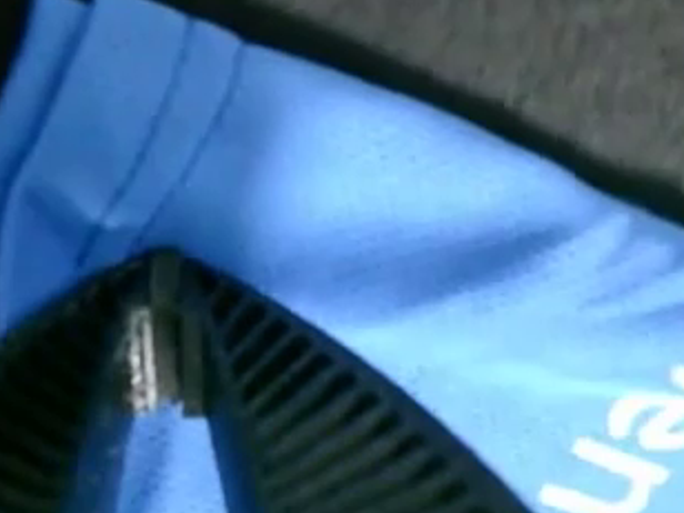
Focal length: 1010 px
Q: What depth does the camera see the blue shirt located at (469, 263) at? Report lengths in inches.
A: 6 inches
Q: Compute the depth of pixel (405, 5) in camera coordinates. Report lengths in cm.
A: 14 centimeters
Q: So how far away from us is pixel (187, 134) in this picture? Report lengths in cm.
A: 13 centimeters
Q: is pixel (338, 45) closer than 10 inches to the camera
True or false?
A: true
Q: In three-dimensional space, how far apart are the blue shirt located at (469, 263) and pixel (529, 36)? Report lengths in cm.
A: 3 centimeters
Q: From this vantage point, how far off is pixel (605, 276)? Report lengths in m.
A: 0.15 meters
